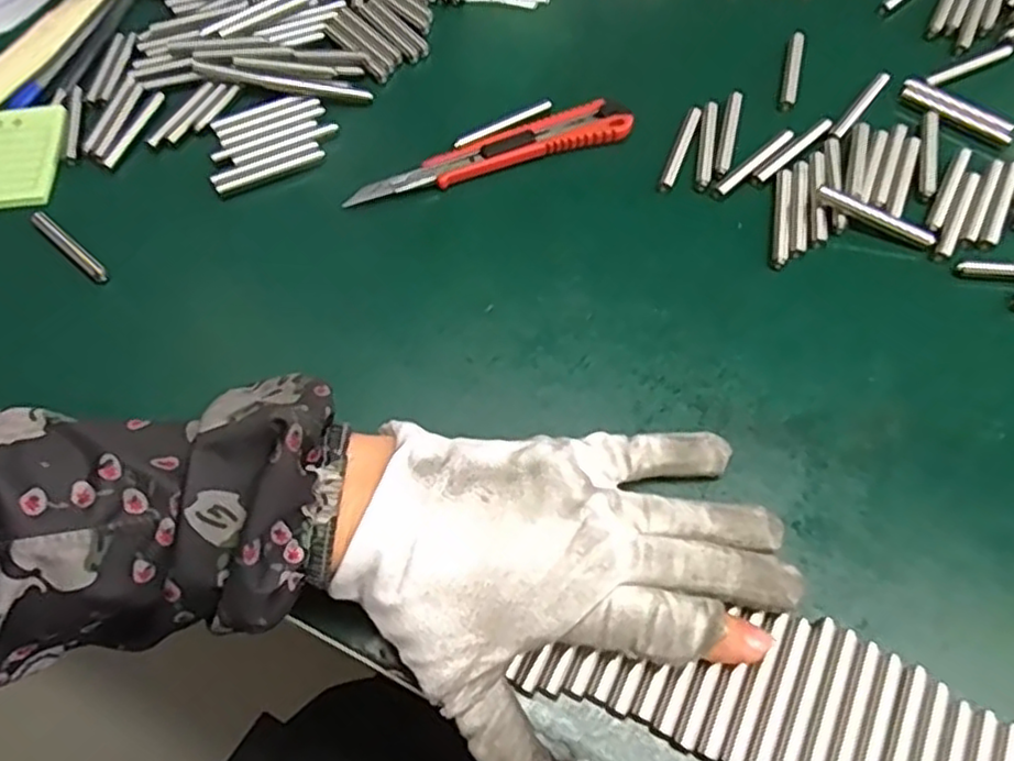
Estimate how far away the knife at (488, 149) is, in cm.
37.9
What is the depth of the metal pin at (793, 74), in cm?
40.3
